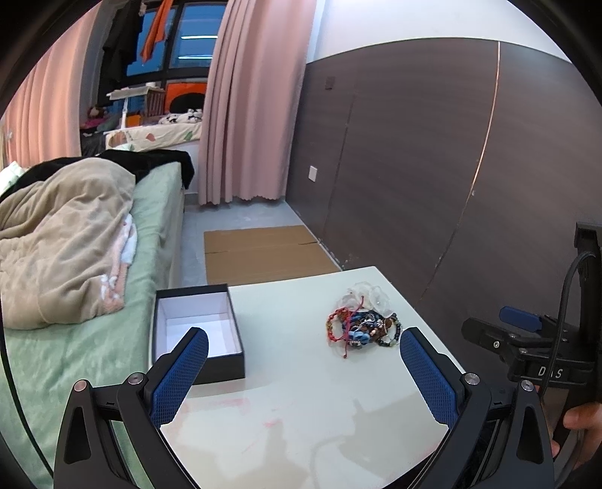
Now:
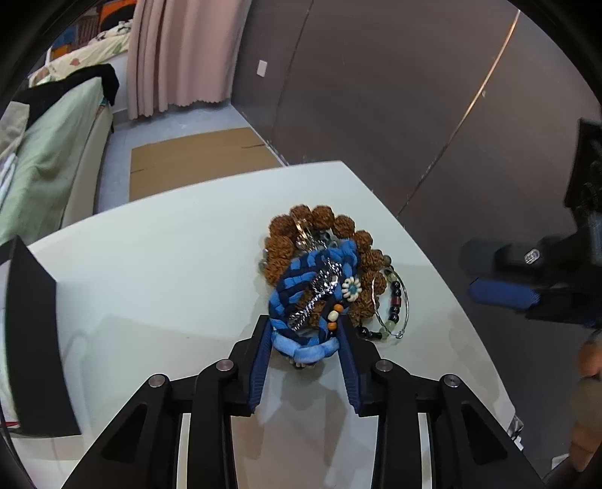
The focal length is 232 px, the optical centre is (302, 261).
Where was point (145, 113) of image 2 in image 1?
[213, 201]
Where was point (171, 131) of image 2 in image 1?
[237, 222]
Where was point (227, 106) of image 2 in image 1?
[282, 203]
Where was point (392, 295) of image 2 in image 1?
[396, 330]
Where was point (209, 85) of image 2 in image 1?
[268, 183]
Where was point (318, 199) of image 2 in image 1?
[362, 288]
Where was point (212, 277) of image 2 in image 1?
[317, 318]
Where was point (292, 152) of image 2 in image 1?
[340, 250]
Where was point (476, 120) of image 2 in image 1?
[469, 216]
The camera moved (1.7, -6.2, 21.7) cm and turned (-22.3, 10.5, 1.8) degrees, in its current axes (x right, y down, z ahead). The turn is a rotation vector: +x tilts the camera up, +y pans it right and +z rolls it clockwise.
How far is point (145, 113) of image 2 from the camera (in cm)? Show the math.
Same point in image 1: (213, 201)
Lens distortion: too large to triangulate
Depth: about 93.8 cm
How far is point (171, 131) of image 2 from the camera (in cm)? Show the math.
Same point in image 1: (237, 222)
Lens distortion: too large to triangulate
Depth: about 98.4 cm
